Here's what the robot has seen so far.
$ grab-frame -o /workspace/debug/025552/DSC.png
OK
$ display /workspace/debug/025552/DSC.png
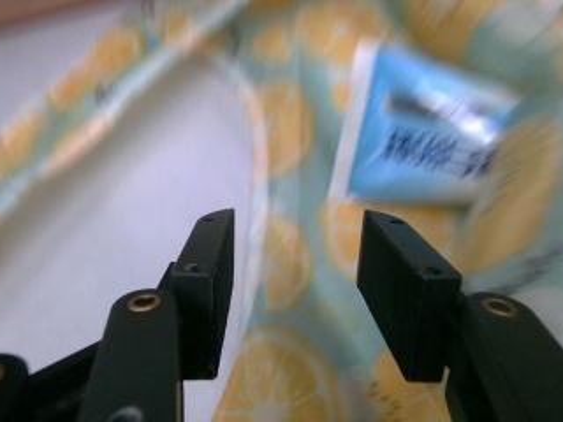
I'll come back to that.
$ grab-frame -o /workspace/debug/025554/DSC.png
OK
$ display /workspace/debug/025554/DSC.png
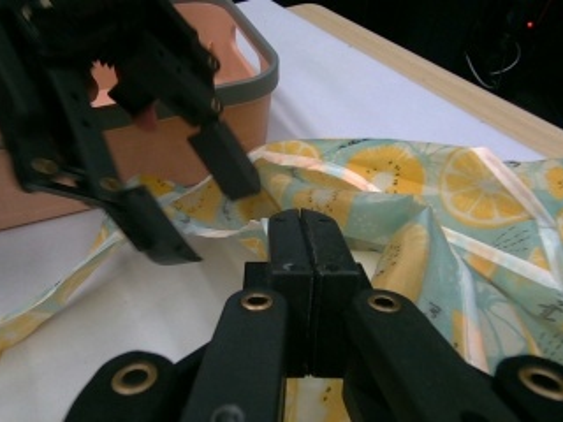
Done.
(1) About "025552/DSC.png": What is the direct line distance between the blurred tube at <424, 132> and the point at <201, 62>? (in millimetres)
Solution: 113
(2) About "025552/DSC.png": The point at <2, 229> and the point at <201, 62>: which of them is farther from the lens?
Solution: point at <201, 62>
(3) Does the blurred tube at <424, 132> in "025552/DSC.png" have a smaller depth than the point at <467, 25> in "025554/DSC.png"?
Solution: yes
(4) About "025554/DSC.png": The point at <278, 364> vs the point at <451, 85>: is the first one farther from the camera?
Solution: no
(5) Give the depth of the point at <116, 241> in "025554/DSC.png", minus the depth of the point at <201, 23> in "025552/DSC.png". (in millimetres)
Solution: 66
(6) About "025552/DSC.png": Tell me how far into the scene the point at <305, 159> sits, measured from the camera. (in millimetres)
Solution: 159
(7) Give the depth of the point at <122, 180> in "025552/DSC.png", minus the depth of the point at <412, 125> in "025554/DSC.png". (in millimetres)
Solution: -225
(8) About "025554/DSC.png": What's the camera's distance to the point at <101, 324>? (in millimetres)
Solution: 226
